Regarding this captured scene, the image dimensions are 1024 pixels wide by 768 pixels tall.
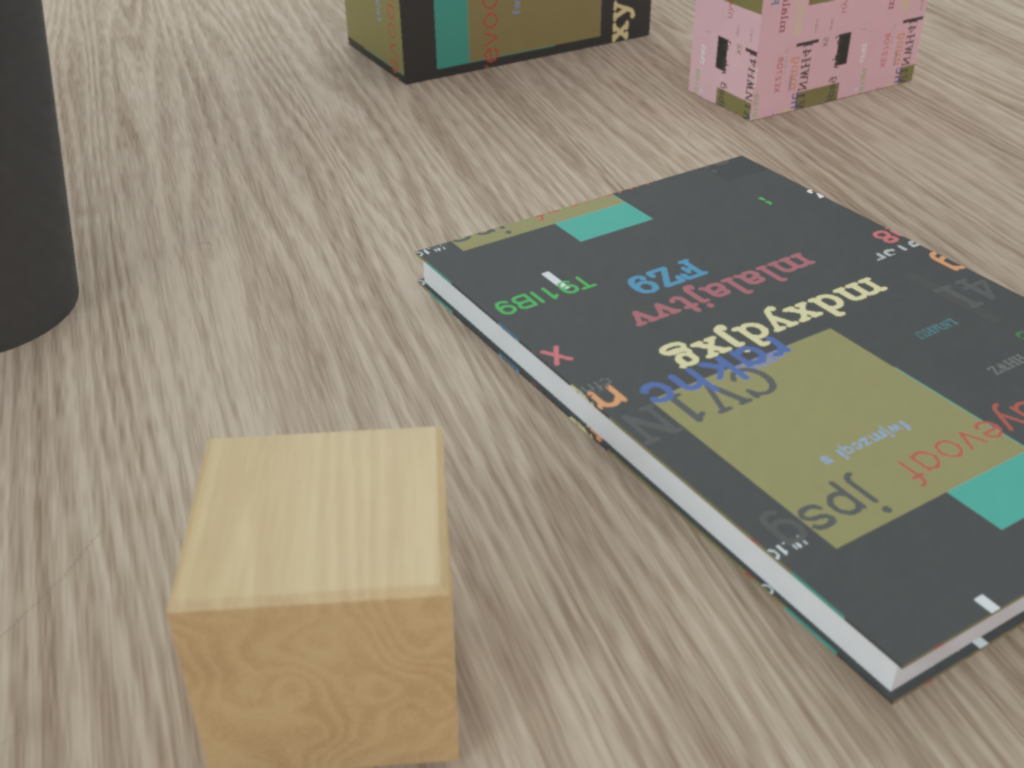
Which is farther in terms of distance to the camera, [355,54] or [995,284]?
[355,54]

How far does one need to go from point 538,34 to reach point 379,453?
1.150ft

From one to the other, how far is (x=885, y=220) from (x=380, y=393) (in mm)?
189

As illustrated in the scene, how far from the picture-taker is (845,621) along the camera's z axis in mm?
219

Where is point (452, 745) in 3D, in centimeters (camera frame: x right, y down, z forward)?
(-1.1, 6.4, 20.0)

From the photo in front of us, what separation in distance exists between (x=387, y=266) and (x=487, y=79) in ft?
0.56

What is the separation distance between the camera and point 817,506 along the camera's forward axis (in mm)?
243

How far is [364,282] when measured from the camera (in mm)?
348

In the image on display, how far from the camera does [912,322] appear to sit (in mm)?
304

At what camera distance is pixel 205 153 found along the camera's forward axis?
1.416ft

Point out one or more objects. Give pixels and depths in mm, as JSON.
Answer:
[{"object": "cube", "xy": [319, 601], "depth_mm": 177}]

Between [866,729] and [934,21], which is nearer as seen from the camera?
[866,729]

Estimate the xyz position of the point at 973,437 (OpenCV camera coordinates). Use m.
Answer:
(0.108, 0.013, 0.262)

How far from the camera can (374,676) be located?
18.8 cm

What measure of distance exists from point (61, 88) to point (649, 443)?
0.36m

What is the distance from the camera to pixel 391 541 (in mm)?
187

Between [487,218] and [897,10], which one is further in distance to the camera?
[897,10]

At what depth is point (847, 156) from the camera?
1.383ft
